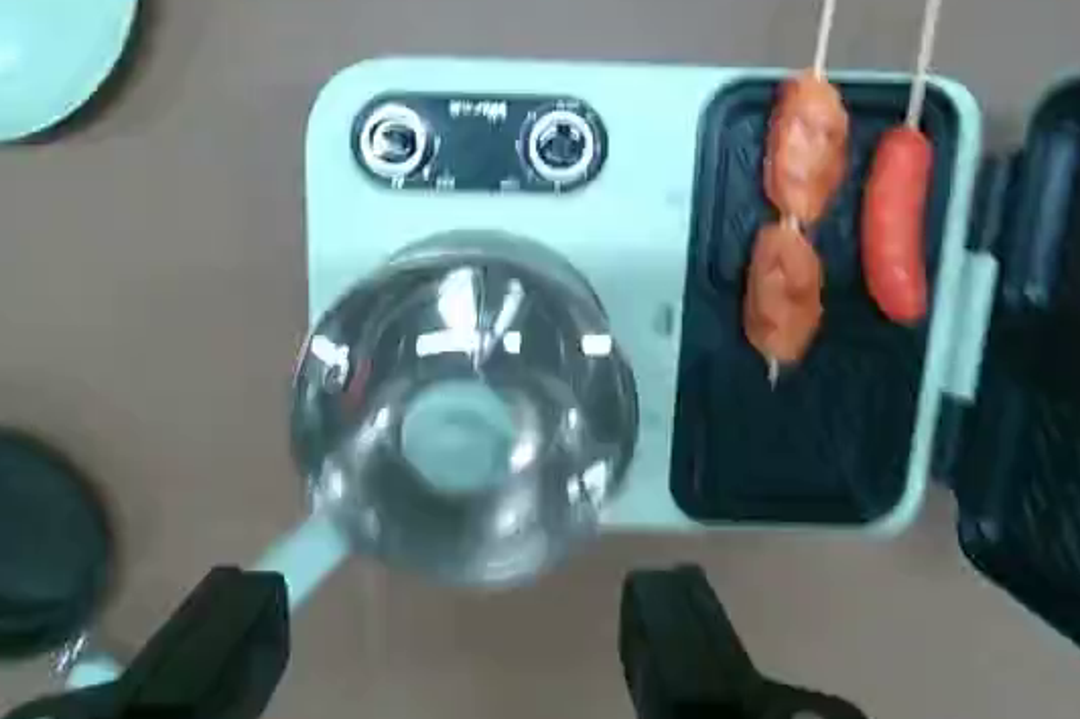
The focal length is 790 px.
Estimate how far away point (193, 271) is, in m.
0.481
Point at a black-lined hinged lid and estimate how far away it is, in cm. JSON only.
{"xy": [1052, 474], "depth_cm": 37.0}
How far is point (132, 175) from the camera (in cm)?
47.0
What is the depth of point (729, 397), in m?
0.441
